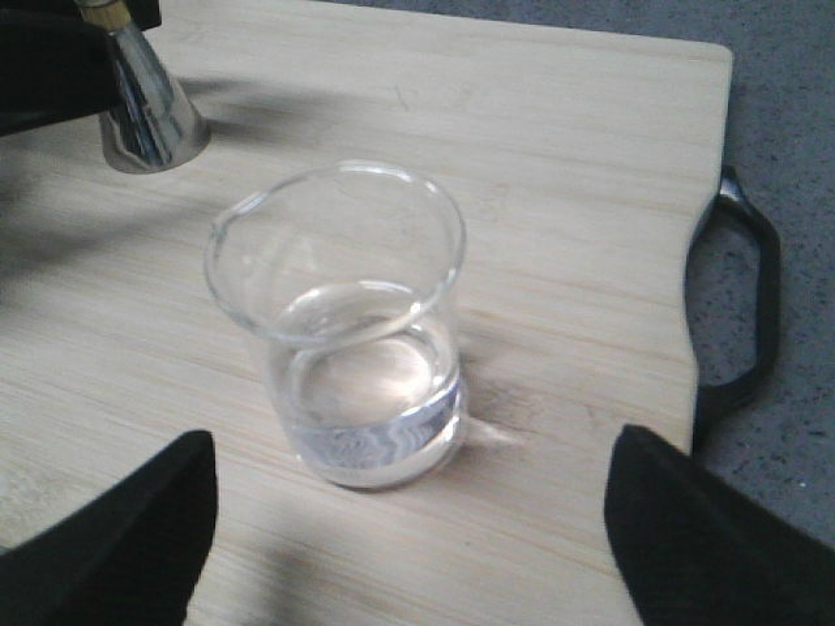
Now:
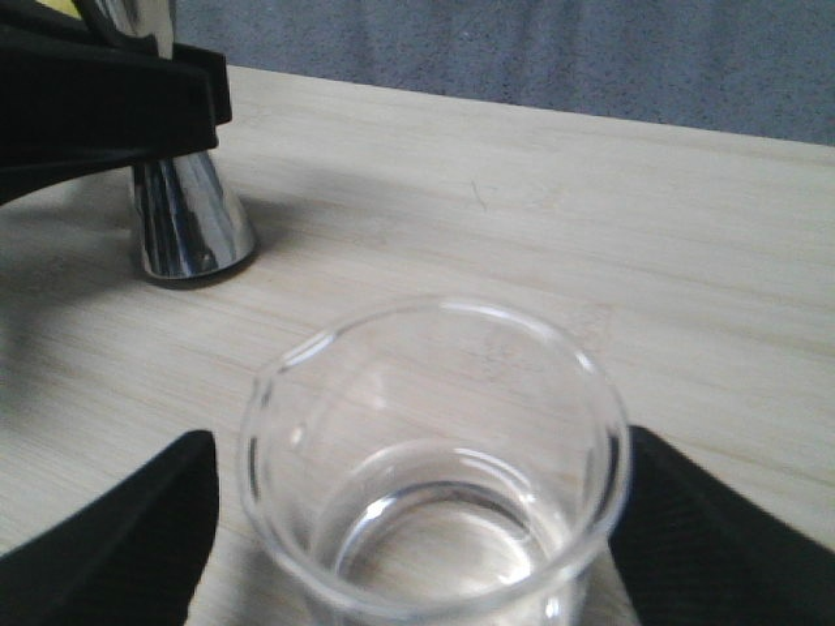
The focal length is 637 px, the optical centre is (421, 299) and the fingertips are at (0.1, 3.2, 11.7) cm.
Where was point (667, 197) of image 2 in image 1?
[561, 93]
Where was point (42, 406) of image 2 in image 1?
[35, 288]
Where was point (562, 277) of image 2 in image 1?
[470, 164]
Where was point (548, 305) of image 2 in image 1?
[456, 187]
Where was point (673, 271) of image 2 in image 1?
[561, 155]
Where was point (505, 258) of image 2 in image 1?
[423, 151]
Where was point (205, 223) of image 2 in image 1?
[162, 127]
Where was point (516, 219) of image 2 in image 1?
[433, 118]
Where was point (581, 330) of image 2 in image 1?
[482, 205]
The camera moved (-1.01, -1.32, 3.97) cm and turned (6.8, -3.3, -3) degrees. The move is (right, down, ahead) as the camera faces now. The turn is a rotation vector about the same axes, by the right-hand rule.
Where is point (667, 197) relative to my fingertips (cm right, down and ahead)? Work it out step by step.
Match in image 1: (561, 93)
Lens distortion: small
Corrected for the turn = (561, 93) rotated by (-6.8, 3.3, 3) degrees = (604, 180)
Disparity in x = 604 − 667 = -63 px
Pixels from centre = 604 − 421 = 183 px
Depth = (focal length × move right − pixels from centre × move ahead) / disparity = (637 × (-1.01) − 183 × 3.97) / (-63) = (-643.37 − 726.51) / (-63) = -1369.88 / (-63) = 21.7 cm
Right of the camera = (x − centre x) × depth / focal length = (667 − 421) × 21.7 / 637 = 8.4 cm
Down from the camera = (y − centre y) × depth / focal length = (197 − 299) × 21.7 / 637 = -3.5 cm
Offset = (right, down, depth) − fingertips = (8.4, -3.5, 21.7) − (0.1, 3.2, 11.7) = (8.3, -6.7, 10.0) cm
If I closed now, would that point be between the fingertips? no
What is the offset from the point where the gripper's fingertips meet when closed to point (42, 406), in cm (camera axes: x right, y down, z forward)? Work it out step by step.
Match in image 1: (35, 288)
Lens distortion: small
Corrected for the turn = (35, 288) rotated by (-6.8, 3.3, 3) degrees = (82, 344)
Disparity in y = 344 − 406 = -62 px
Pixels from centre = 344 − 299 = 45 px
Depth = (focal length × move down − pixels from centre × move ahead) / disparity = (637 × (-1.32) − 45 × 3.97) / (-62) = (-840.84 − 178.65) / (-62) = -1019.49 / (-62) = 16.4 cm
Right of the camera = (x − centre x) × depth / focal length = (42 − 421) × 16.4 / 637 = -9.8 cm
Down from the camera = (y − centre y) × depth / focal length = (406 − 299) × 16.4 / 637 = 2.8 cm
Offset = (right, down, depth) − fingertips = (-9.8, 2.8, 16.4) − (0.1, 3.2, 11.7) = (-9.9, -0.4, 4.7) cm
If I closed now, would that point be between the fingertips? no
